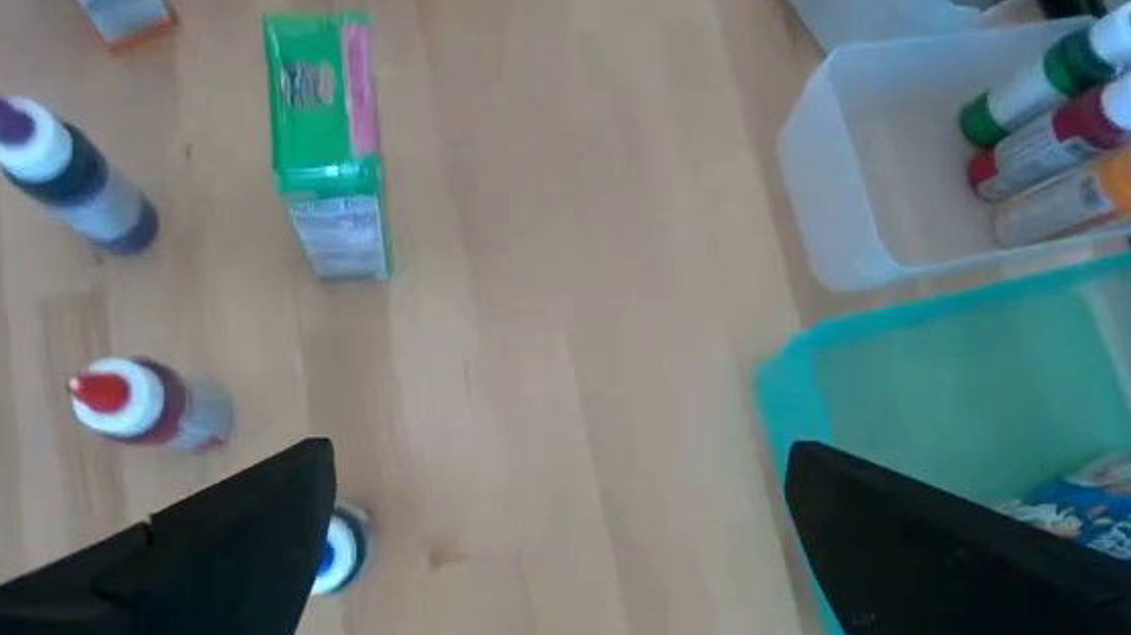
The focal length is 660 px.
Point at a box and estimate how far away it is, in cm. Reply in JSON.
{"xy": [328, 168], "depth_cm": 24.0}
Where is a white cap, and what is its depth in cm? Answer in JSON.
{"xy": [134, 419], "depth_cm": 23.9}
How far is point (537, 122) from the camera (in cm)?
38.7
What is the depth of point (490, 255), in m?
0.37
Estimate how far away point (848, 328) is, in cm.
33.8
